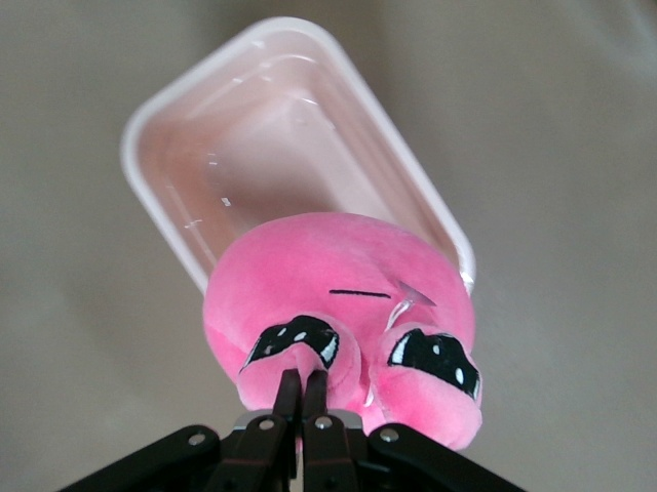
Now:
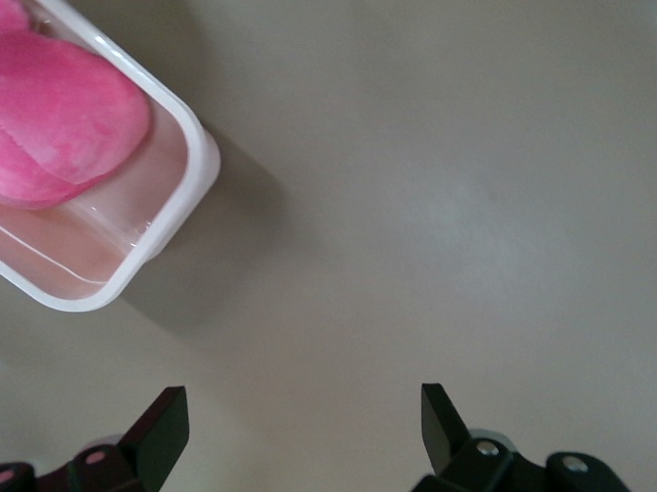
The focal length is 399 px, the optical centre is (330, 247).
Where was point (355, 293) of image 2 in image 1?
[498, 417]
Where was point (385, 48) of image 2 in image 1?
[591, 211]
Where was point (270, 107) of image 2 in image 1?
[475, 230]
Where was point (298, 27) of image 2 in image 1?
[522, 170]
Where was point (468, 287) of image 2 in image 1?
[603, 439]
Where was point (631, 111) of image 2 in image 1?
out of view
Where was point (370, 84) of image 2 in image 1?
[569, 237]
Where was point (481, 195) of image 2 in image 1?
[638, 360]
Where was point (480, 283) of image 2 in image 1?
[616, 439]
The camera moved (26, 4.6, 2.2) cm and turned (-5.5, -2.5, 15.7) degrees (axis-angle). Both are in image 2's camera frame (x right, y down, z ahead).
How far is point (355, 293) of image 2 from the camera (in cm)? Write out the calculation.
Same point in image 1: (498, 417)
Lens distortion: small
Without the rotation = (498, 417) rotated by (5.5, 2.5, -15.7) degrees = (548, 324)
Parallax in x = 548 - 355 = 193 px
Pixels from centre = 548 - 330 = 218 px
Depth = (focal length · move right - pixels from centre · move ahead) / parallax = (399 · 26 - 218 · 2.2) / 193 = (10374 - 479.6) / 193 = 9894.4 / 193 = 51.3 cm
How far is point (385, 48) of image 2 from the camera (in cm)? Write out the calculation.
Same point in image 1: (591, 211)
Lens distortion: small
Without the rotation = (591, 211) rotated by (5.5, 2.5, -15.7) degrees = (597, 95)
Parallax in x = 597 - 385 = 212 px
Pixels from centre = 597 - 330 = 267 px
Depth = (focal length · move right - pixels from centre · move ahead) / parallax = (399 · 26 - 267 · 2.2) / 212 = (10374 - 587.4) / 212 = 9786.6 / 212 = 46.2 cm
